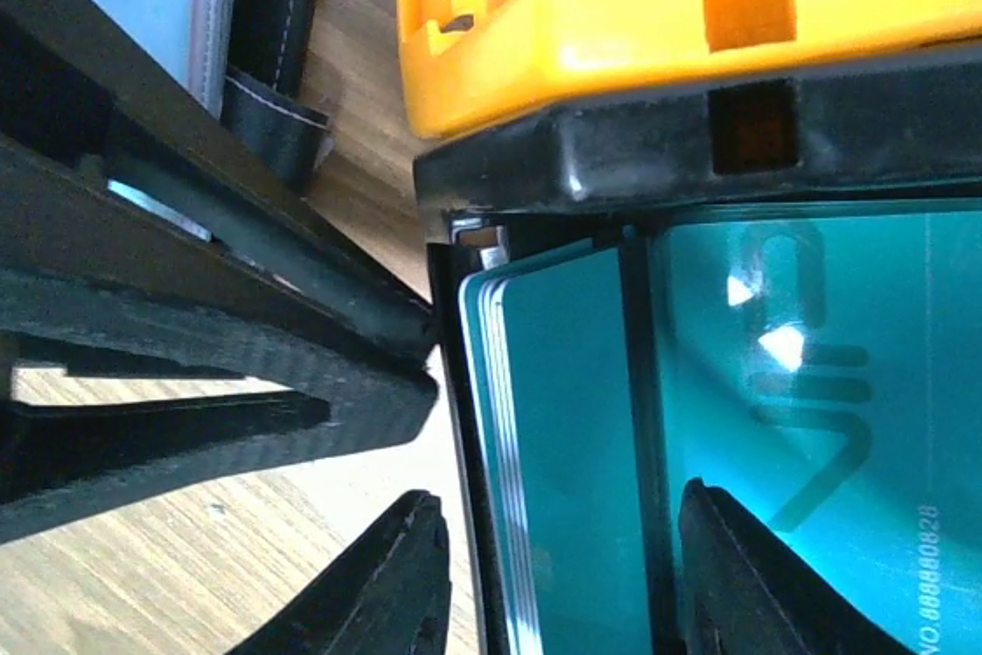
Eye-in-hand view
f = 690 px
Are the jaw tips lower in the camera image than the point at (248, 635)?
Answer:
No.
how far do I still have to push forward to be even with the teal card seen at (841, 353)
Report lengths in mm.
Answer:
15 mm.
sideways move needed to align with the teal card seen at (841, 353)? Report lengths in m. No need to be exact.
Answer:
0.04 m right, approximately.
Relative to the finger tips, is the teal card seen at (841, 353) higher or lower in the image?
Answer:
The teal card seen at (841, 353) is higher in the image.
